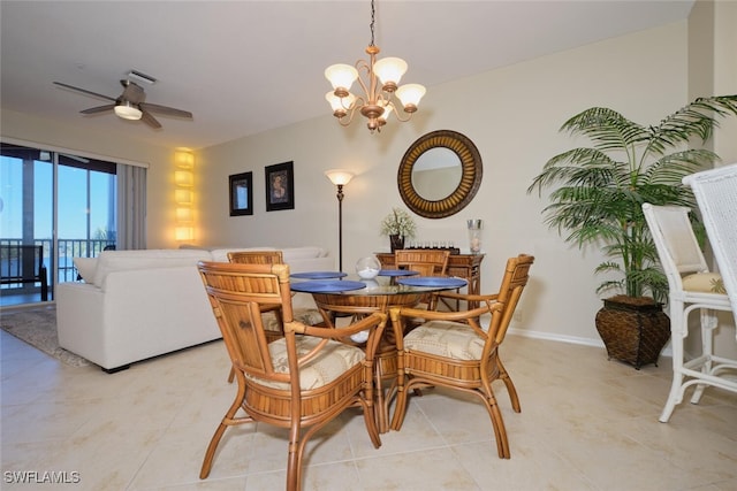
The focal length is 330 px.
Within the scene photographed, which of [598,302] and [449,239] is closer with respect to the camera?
[598,302]

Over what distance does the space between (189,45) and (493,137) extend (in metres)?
2.90

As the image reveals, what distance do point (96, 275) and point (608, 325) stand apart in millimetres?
3772

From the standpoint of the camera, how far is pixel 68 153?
4.81 meters

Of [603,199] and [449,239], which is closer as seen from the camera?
[603,199]

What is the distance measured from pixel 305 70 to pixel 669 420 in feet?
12.3

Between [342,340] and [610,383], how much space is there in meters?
1.76

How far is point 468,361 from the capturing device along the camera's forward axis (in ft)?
4.75

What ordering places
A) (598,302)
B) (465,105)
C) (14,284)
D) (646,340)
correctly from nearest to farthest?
1. (646,340)
2. (598,302)
3. (465,105)
4. (14,284)

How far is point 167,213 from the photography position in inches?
229

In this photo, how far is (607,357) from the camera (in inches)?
101

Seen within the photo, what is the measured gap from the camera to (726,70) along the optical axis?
2.12 metres

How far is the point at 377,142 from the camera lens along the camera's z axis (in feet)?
13.2

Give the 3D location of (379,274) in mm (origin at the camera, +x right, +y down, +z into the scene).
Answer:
(72, 191, 2166)

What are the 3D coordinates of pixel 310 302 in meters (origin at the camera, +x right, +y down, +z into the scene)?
(-0.67, 0.66, 3.78)

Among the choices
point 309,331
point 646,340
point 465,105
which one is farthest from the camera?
point 465,105

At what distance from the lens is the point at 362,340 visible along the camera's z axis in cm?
187

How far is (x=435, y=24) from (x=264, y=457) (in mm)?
3048

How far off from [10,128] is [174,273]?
13.0 feet

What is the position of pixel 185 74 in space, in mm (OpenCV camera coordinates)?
(-1848, -1737, 3312)

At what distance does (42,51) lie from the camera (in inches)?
114

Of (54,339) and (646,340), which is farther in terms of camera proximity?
(54,339)

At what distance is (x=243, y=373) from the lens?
1.26 metres
